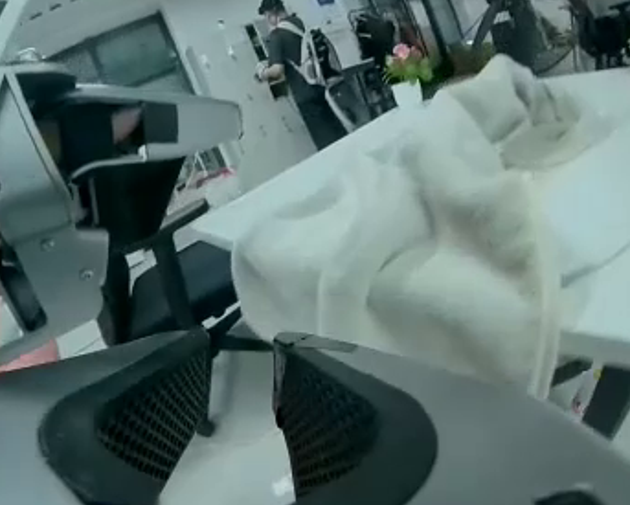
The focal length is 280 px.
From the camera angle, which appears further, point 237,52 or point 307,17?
point 307,17

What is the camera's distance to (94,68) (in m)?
2.039

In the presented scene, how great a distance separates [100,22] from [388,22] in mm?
3555

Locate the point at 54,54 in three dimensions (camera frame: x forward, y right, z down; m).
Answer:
(1.703, -2.857, -2.176)

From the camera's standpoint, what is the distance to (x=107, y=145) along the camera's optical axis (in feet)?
0.290

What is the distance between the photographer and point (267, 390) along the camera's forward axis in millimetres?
1015

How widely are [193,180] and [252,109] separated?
101.2 centimetres

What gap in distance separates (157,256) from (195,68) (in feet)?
8.497

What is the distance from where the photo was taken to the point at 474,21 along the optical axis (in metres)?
4.447

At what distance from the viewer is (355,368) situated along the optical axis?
8.3cm

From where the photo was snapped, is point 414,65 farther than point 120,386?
Yes

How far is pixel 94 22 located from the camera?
5.510 feet

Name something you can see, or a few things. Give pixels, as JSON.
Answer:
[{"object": "towel", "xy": [425, 217]}]

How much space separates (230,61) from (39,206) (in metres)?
2.894

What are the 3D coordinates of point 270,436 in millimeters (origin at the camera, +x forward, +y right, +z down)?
(862, -116, 611)

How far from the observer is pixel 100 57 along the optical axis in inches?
79.84

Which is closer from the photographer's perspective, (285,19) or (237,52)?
(285,19)

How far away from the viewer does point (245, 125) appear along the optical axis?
8.221 ft
